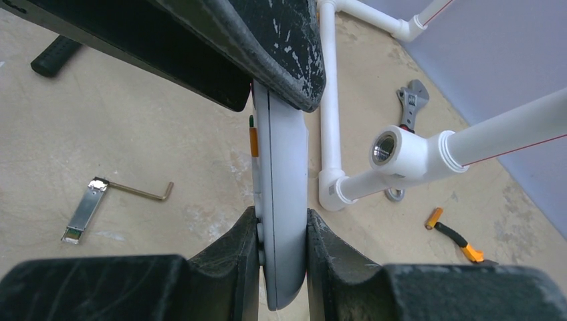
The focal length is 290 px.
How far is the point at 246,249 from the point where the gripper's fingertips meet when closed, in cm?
6.1

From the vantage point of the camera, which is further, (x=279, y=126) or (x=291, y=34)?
(x=279, y=126)

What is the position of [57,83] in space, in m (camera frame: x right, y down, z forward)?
(-0.230, -0.081, 0.286)

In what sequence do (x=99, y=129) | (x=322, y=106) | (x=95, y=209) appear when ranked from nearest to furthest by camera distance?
(x=95, y=209) < (x=99, y=129) < (x=322, y=106)

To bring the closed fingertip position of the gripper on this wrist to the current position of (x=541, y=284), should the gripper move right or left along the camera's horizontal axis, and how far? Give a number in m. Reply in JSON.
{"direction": "right", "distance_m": 0.032}

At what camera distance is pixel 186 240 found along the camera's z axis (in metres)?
0.29

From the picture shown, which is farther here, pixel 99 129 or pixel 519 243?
pixel 519 243

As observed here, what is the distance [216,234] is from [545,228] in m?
0.65

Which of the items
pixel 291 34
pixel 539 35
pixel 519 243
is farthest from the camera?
pixel 519 243

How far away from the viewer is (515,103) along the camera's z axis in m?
0.53

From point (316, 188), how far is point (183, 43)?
288mm

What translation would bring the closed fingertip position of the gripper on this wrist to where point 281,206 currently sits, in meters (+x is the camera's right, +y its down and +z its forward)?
(-0.001, -0.011, -0.042)

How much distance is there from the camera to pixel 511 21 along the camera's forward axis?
1.541 feet

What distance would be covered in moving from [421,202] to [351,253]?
406mm

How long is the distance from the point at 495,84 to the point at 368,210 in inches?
14.70

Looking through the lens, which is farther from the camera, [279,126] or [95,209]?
[95,209]

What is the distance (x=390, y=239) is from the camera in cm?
39.6

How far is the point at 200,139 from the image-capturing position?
330 mm

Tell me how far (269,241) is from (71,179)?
257mm

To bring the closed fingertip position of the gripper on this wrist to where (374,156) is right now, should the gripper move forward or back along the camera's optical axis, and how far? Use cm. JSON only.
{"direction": "forward", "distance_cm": 8.5}

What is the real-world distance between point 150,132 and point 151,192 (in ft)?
0.22

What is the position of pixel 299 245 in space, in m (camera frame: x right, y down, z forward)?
(0.003, 0.026, 0.092)

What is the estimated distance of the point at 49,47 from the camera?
0.922 ft

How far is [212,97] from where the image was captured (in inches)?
4.52

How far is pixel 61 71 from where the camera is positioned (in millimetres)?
291

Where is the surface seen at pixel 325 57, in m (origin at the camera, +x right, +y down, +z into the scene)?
(0.056, -0.160, 0.435)

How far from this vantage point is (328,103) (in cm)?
40.2
